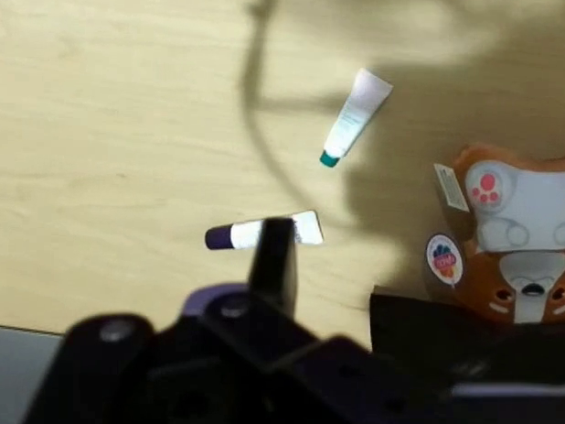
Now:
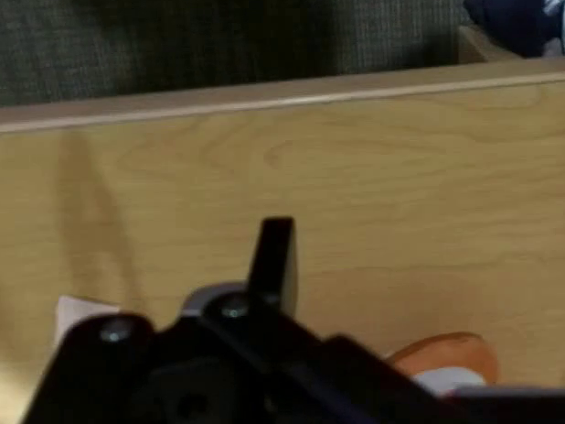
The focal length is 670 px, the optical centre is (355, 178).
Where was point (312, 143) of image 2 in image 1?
[554, 8]
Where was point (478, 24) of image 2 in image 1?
out of view
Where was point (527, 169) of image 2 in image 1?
out of view
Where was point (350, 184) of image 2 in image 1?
out of view
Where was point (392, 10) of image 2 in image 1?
out of view
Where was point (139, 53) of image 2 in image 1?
out of view
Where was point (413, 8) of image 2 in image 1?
out of view
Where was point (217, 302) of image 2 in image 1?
on the gripper
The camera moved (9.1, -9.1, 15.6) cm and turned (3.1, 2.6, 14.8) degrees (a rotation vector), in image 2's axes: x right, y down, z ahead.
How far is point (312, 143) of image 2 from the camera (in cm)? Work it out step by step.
Same point in image 1: (554, 8)
Lens distortion: small
Without the rotation = (554, 8) rotated by (-3.1, -2.6, -14.8) degrees = (475, 7)
Parallax in x = 475 - 312 = 163 px
Pixels from centre = 475 - 355 = 120 px
Depth = (focal length * move right - pixels from centre * move ahead) / parallax = (670 * 9.1 - 120 * 15.6) / 163 = (6097 - 1872) / 163 = 4225 / 163 = 25.9 cm
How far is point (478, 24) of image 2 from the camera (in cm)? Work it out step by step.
Same point in image 1: out of view, so can't triangulate
Estimated depth ≈ 101.6 cm
